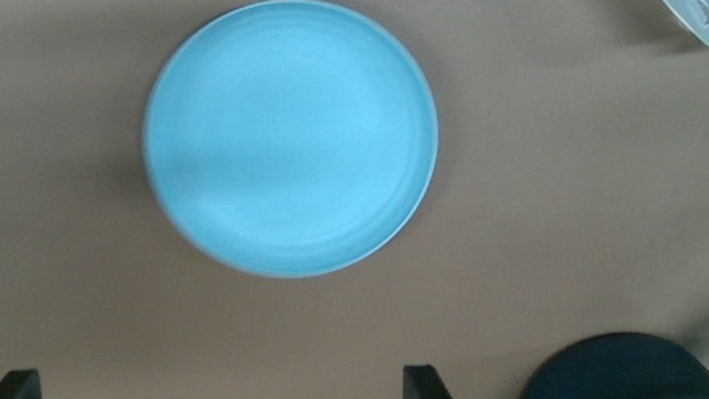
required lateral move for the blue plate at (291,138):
Right
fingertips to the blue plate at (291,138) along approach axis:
0.278 m
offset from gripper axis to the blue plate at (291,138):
Right 0.033 m, up 0.037 m
